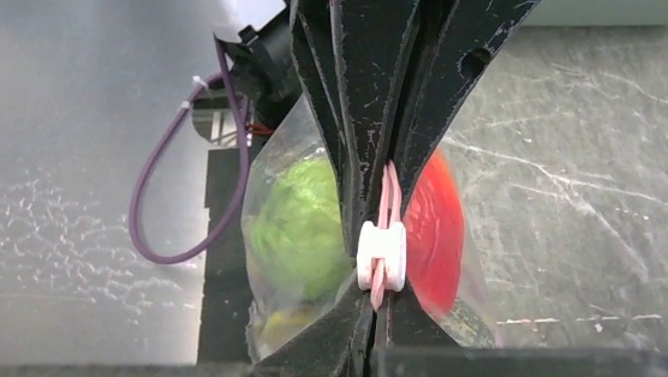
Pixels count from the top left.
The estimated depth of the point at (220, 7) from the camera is 42.5 cm.
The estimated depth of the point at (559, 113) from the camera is 55.1 cm.
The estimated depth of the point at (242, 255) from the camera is 52.1 cm.
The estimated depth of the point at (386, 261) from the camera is 13.1 cm.
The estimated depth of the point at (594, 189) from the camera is 51.2 cm.
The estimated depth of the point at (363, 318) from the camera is 10.2 cm.
